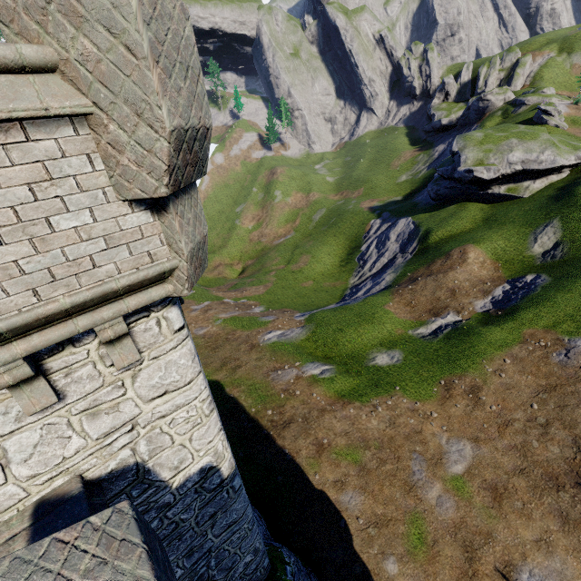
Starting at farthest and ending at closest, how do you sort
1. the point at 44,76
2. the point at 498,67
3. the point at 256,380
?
the point at 498,67 > the point at 256,380 > the point at 44,76

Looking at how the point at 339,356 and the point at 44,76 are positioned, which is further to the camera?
the point at 339,356

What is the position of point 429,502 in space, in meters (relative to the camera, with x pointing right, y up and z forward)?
(6.49, -9.87, 13.53)

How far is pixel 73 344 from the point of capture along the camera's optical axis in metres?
3.68

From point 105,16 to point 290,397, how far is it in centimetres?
2004

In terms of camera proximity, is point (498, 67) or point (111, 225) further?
point (498, 67)

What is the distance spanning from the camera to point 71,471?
418 centimetres

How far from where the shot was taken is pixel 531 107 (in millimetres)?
41531

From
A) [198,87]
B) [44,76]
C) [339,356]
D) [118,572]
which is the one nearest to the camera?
[44,76]

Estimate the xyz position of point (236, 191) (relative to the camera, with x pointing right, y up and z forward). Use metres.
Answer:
(-13.03, 23.97, 70.06)

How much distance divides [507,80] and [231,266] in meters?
60.7

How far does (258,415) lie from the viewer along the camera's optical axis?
1897cm

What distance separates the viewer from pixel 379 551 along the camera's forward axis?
12164 mm

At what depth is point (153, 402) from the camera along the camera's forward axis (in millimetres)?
4715

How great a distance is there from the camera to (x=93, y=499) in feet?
13.8

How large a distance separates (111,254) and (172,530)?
19.8 feet

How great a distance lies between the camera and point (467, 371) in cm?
1858

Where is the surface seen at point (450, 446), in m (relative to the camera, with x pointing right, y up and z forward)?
(8.58, -8.34, 15.56)

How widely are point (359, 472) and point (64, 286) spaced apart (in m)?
16.3

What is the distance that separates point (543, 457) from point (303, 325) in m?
19.2

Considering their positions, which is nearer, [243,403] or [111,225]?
[111,225]

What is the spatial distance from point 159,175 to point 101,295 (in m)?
1.47

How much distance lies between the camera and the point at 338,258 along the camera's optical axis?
46.8 m
